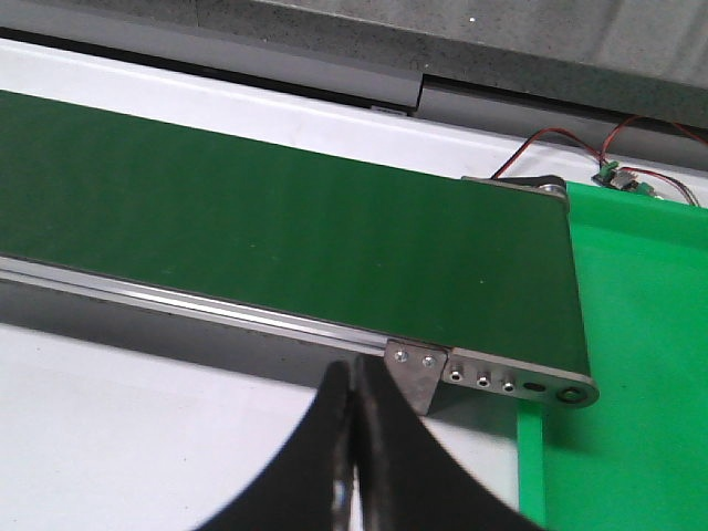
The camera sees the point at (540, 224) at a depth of 374 millimetres.
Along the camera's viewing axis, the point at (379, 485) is 71 millimetres out.
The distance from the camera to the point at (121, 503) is 292 millimetres.
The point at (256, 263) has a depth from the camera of 324 millimetres.
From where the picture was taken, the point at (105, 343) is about 356 millimetres away.
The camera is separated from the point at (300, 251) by 334 millimetres.
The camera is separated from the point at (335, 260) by 332 millimetres.
